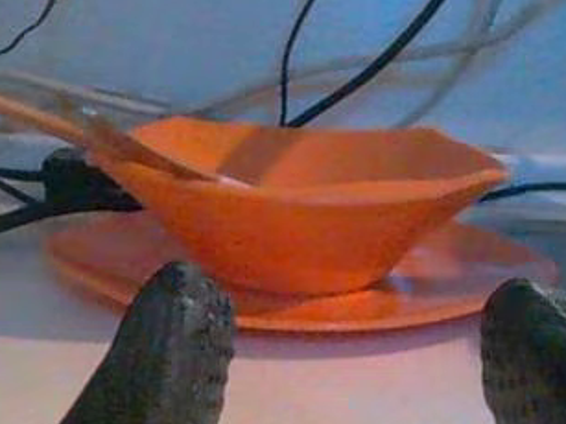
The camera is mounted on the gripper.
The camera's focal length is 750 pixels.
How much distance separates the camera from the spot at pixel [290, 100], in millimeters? 508 mm
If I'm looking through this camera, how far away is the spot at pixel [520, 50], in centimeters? 50.3 cm
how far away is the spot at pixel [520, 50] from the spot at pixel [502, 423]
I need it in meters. 0.449 m
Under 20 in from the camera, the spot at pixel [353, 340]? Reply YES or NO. YES
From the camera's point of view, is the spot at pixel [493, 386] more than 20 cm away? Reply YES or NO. NO
